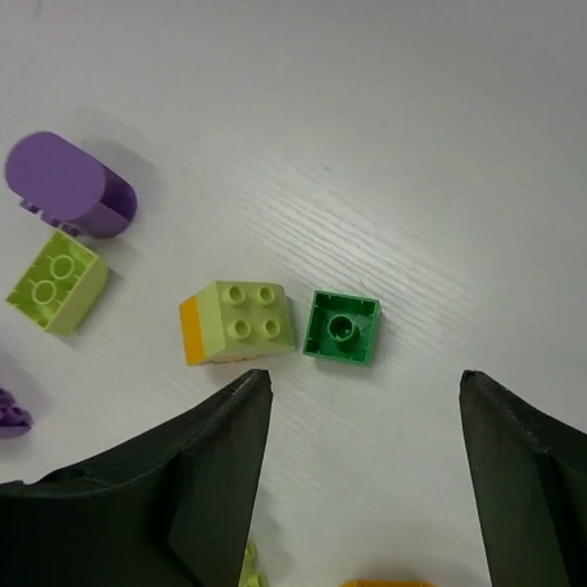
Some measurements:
Prompt: Is the left half of the image free of the lime-green brick at (62, 282)?
1. yes 2. no
Response: 2. no

Prompt: If I pad the canvas so the plain purple rounded lego at (60, 181) ends up centred, which side needs no padding, left or right?
1. left 2. right
Response: 2. right

